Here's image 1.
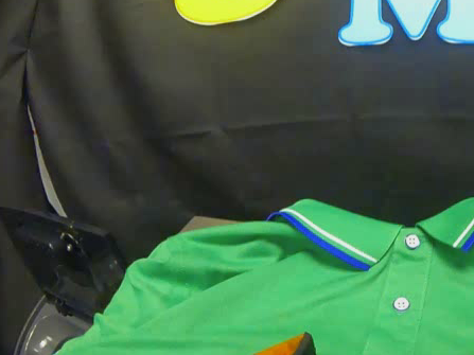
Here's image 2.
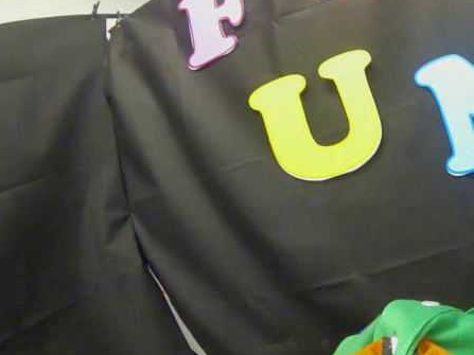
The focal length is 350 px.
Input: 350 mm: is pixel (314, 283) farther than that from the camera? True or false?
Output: true
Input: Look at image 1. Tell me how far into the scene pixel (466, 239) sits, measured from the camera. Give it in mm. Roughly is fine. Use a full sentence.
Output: Looking through the camera, pixel (466, 239) is about 158 mm away.
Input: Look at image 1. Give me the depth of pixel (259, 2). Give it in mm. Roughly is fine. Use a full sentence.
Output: Judging by eye, pixel (259, 2) is 689 mm from the camera.
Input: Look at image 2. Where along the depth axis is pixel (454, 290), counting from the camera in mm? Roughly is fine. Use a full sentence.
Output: The estimated depth of pixel (454, 290) from the camera is 639 mm.
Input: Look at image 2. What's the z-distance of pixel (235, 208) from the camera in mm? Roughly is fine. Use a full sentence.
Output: In camera coordinates, pixel (235, 208) has a depth of 917 mm.
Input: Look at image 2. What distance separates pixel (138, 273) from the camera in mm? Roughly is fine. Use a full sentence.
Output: Looking through the camera, pixel (138, 273) is about 969 mm away.
